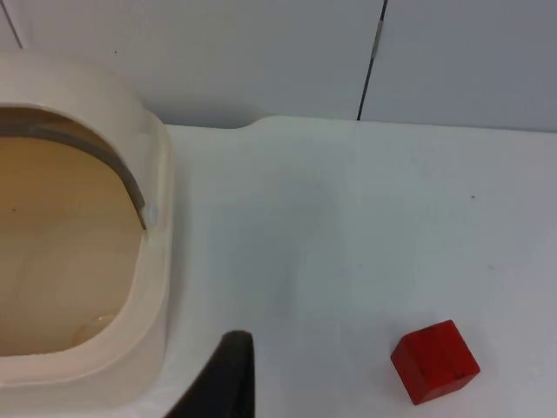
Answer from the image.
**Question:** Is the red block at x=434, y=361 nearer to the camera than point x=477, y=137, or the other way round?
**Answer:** the red block at x=434, y=361

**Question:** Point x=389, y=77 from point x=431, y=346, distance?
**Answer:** around 12.8 in

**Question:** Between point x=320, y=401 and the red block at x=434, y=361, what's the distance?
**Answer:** around 4.2 in

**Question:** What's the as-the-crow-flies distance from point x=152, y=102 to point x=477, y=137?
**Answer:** around 16.4 in

